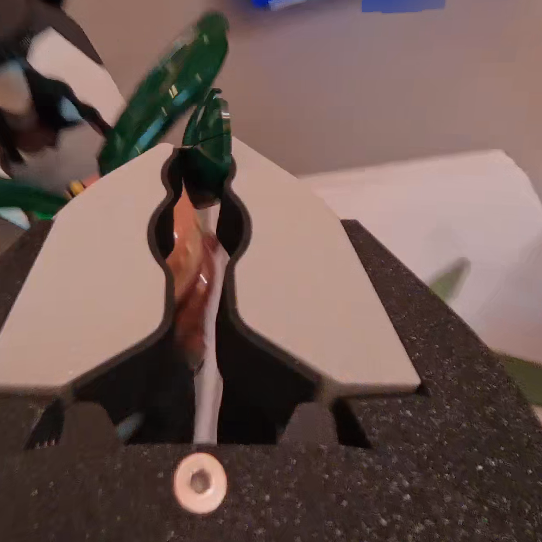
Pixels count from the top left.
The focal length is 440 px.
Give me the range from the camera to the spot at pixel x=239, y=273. About 83 mm.
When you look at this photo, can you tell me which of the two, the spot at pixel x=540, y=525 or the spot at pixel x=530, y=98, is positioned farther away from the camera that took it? The spot at pixel x=530, y=98.
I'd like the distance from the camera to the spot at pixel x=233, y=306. About 77 mm.
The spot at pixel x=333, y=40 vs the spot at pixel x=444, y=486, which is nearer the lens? The spot at pixel x=444, y=486.
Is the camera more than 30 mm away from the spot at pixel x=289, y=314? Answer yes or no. Yes.
